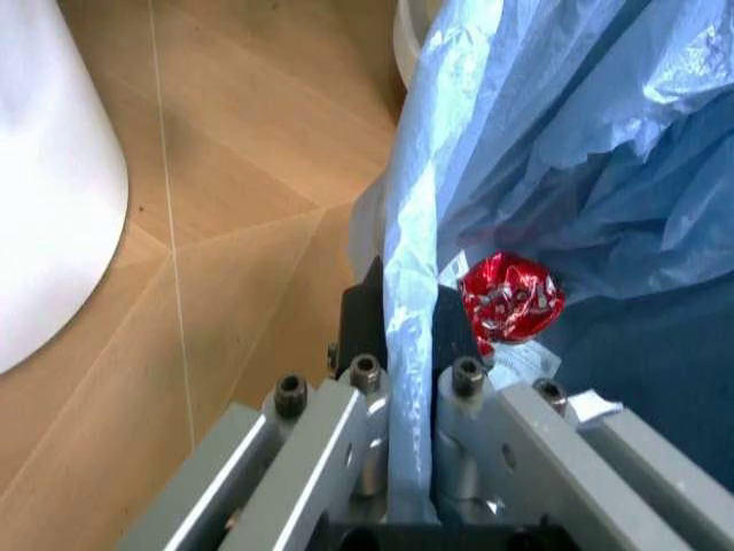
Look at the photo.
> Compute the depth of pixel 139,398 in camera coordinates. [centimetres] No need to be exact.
41 centimetres or so.
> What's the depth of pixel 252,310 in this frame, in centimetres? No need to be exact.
The camera is 45 centimetres from pixel 252,310.
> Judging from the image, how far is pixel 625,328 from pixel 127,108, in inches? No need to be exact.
They're about 24 inches apart.
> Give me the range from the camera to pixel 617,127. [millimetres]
Roughly 162 millimetres.
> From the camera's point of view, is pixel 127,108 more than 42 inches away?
No.
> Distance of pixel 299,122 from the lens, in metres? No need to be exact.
Pixel 299,122 sits about 0.56 metres away.
